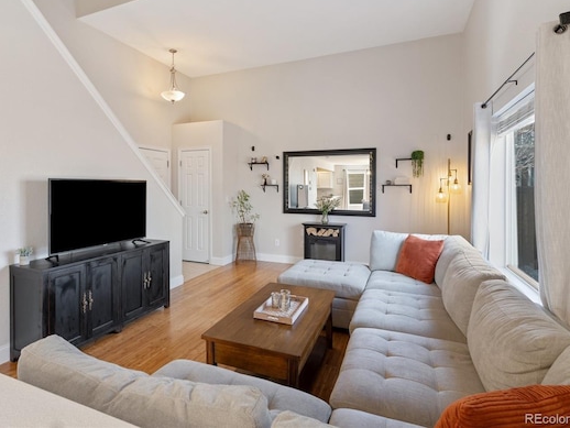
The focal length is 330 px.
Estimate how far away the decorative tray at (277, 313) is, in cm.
232.8
